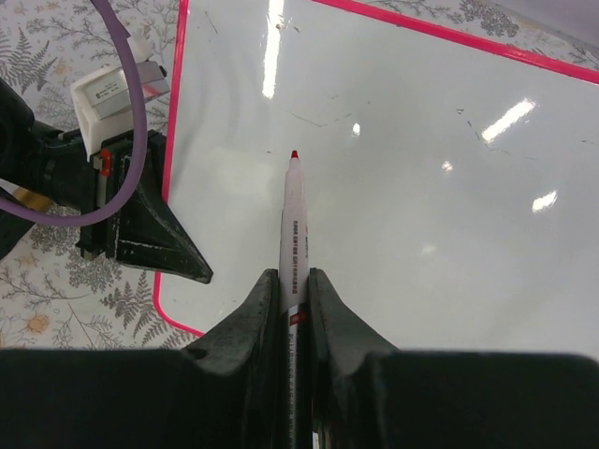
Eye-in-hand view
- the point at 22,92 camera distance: 47 cm
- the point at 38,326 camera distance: 40 cm
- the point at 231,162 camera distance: 29 cm
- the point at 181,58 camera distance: 27 cm
